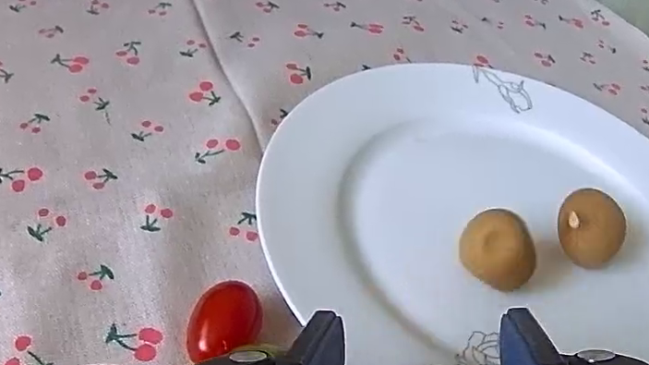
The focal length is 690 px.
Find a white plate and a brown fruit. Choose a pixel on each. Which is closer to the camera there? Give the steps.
White plate: at (376, 174), depth ≈ 27.2 cm
Brown fruit: at (498, 253), depth ≈ 23.7 cm
Comparison: 23.7 < 27.2
Closer to the camera: brown fruit
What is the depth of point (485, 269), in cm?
23.8
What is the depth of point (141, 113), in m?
0.270
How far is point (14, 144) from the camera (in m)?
0.236
